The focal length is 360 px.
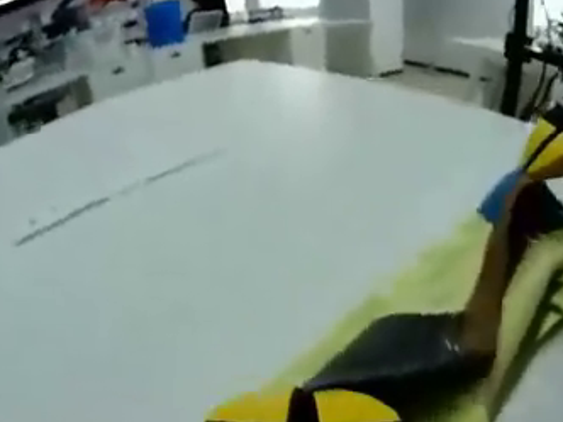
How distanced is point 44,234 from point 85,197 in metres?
0.073

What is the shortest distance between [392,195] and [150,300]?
237 millimetres

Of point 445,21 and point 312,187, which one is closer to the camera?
point 312,187

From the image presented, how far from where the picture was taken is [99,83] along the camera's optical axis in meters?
1.921

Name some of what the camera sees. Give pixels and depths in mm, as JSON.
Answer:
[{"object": "yellow garment", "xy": [540, 294], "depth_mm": 169}, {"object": "white round table", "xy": [82, 327], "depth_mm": 225}]

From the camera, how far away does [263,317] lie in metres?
0.225

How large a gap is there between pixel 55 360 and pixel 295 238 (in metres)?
0.211

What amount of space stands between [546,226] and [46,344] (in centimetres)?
38.0

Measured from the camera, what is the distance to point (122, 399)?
0.176 meters

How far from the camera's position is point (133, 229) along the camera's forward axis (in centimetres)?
32.6

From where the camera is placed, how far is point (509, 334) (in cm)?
15.5

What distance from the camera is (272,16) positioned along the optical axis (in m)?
4.161

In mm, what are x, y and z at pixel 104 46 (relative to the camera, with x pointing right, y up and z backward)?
(-1099, 1027, -1872)

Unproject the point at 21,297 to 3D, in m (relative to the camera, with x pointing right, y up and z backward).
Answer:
(-0.233, -0.072, -0.253)

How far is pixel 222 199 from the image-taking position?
0.357 m

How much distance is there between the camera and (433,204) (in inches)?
12.58

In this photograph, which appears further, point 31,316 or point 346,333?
point 31,316

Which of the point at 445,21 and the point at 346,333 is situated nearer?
the point at 346,333
